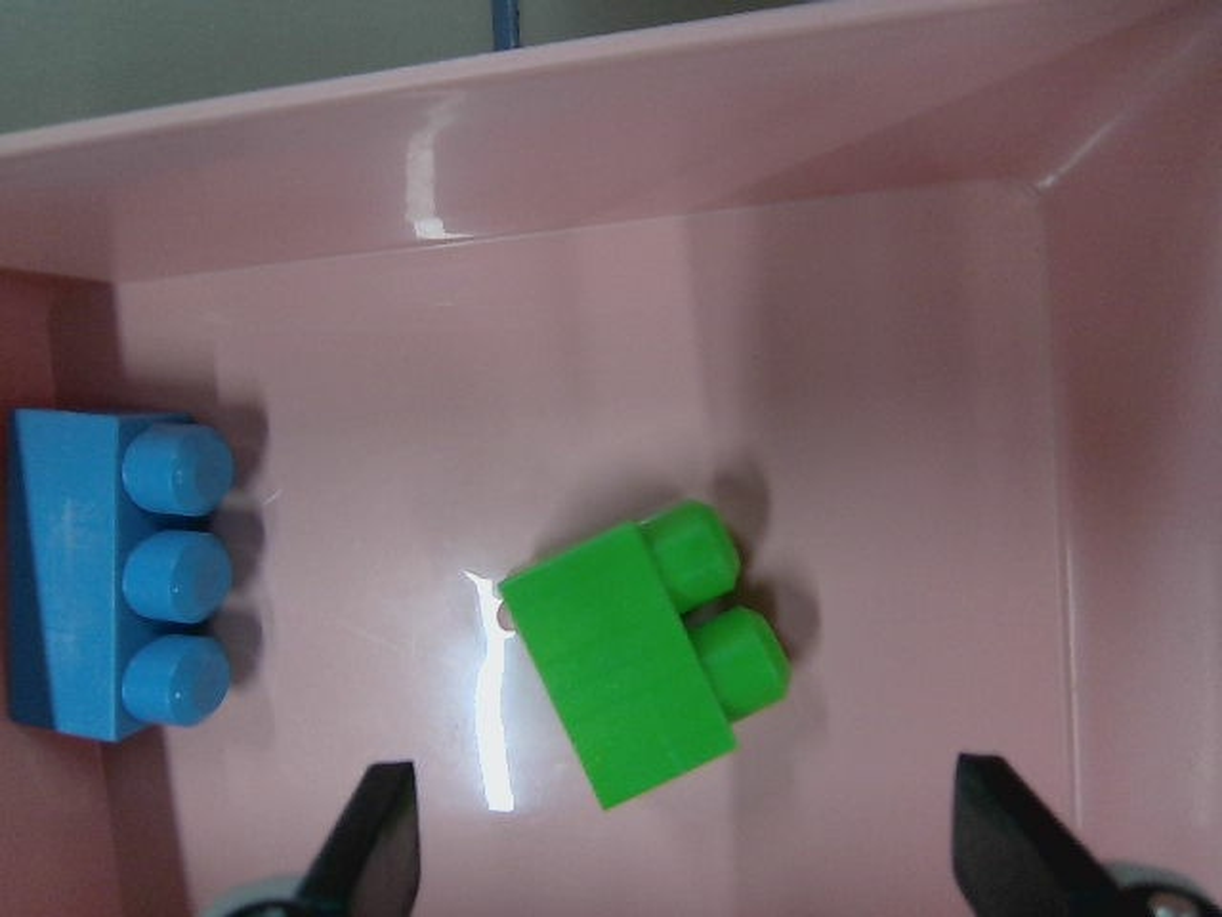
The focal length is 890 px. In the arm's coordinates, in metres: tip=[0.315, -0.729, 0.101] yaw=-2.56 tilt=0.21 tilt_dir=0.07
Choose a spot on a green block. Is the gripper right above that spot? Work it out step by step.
Green block: at (642, 648)
Where the gripper would land: (710, 683)
Offset right in the image: about -0.017 m
Offset up in the image: about 0.009 m
Image right, in the arm's axes = (cos(yaw), sin(yaw)) = (cos(-2.56), sin(-2.56)) = (-0.836, -0.549)
Image up, in the arm's axes = (-sin(yaw), cos(yaw)) = (0.549, -0.836)
Move = offset right * image right + offset up * image up = -0.017 * (-0.836, -0.549) + 0.009 * (0.549, -0.836) = (0.019, 0.002) m
Goal = tip + move = (0.315, -0.729) + (0.019, 0.002) = (0.334, -0.727) m
Distance to move = sqrt(0.019^2 + 0.002^2) = 0.019 m
Lined up (within 0.02 m)? 0.019 < 0.02, so yes
